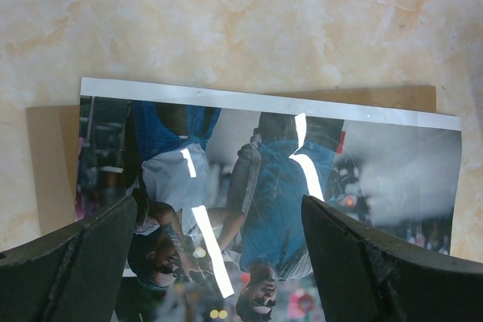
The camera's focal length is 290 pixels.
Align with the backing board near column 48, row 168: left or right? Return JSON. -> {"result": "left"}
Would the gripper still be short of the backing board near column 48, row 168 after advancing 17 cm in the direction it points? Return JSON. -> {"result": false}
